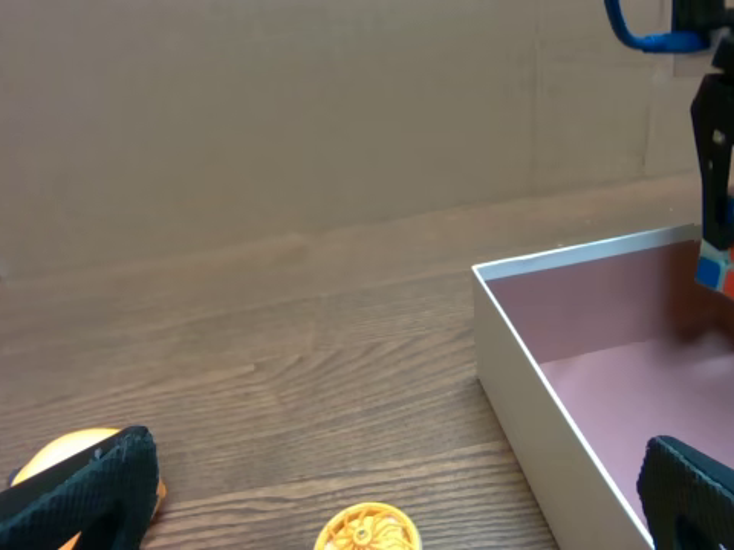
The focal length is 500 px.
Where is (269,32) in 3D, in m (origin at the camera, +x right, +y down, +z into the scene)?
(-0.097, -0.244, 0.507)

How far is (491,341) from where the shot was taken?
291 mm

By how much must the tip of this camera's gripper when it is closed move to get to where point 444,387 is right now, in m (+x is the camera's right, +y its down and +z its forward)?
(0.049, 0.045, 0.251)

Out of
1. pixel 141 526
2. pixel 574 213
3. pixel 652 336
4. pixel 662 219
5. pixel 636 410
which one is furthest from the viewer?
pixel 574 213

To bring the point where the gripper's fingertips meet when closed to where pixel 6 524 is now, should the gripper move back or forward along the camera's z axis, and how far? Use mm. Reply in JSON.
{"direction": "back", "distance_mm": 32}

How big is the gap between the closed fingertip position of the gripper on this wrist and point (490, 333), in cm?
20.8

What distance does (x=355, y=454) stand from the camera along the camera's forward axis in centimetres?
30.8

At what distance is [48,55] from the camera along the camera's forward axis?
1.668 ft

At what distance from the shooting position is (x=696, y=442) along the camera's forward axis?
268 millimetres

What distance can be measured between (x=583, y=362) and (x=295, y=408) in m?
0.205

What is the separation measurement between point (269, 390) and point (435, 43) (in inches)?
15.28

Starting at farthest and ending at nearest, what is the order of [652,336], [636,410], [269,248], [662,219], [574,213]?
[269,248] > [574,213] > [662,219] > [652,336] > [636,410]

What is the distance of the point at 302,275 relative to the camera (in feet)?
1.715

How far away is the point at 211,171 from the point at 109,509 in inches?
21.01

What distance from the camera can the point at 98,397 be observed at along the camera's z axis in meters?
0.402

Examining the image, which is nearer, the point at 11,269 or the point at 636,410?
the point at 636,410

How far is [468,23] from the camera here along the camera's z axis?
51.2cm

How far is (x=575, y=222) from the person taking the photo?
53.3 cm

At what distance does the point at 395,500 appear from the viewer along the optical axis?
10.84 inches

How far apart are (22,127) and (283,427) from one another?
44.6 centimetres

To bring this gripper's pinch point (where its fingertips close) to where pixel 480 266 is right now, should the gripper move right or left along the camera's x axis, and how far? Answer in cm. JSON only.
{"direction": "right", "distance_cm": 6.4}

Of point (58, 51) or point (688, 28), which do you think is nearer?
point (688, 28)

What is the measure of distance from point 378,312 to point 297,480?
0.177 m

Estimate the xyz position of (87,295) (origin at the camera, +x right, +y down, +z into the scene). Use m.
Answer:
(-0.304, 0.023, 0.563)

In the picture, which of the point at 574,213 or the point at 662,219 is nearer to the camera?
the point at 662,219

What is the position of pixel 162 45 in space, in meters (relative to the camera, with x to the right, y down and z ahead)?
(-0.203, -0.229, 0.508)

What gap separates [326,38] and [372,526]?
45.7cm
